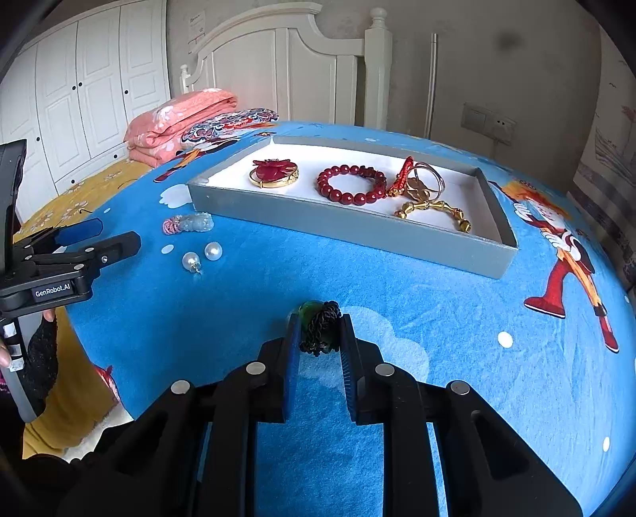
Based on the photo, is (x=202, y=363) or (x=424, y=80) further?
(x=424, y=80)

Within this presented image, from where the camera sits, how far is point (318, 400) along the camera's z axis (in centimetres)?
10.4

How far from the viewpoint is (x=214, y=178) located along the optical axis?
24.2cm

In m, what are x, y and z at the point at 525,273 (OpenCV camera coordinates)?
(0.180, 0.009, 0.158)

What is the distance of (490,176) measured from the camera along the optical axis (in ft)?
1.04

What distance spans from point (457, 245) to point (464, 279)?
0.03m

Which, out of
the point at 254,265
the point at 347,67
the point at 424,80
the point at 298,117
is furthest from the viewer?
the point at 298,117

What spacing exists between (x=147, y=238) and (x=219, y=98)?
1177 mm

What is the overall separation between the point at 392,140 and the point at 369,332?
40.5 cm

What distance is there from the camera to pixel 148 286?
0.16m

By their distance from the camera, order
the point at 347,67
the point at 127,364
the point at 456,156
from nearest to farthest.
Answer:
the point at 127,364 < the point at 456,156 < the point at 347,67

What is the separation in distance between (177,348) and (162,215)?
0.18 metres

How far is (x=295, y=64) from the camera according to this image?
76.6cm

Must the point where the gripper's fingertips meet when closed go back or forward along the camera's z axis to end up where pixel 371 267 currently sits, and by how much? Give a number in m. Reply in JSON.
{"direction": "forward", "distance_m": 0.039}

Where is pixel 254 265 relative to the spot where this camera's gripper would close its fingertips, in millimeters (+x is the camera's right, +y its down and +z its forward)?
(-48, -35, 42)

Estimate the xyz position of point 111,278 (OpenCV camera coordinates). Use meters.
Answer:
(-0.189, 0.014, 0.163)

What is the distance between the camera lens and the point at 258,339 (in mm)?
128

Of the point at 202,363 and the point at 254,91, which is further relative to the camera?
the point at 254,91

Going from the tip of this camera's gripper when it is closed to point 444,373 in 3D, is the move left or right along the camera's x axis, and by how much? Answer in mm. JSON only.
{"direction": "right", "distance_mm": 65}

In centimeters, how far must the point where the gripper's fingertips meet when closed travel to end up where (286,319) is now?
2.3

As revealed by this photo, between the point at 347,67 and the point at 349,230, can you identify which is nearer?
the point at 349,230

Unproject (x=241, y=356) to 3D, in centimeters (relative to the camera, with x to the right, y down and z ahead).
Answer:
(-4.2, 5.0, 12.1)

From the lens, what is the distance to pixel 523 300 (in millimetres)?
138

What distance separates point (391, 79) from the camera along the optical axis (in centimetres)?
64.9

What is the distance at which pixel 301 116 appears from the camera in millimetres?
912

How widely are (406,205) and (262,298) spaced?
0.15 metres

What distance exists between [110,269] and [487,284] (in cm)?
32.7
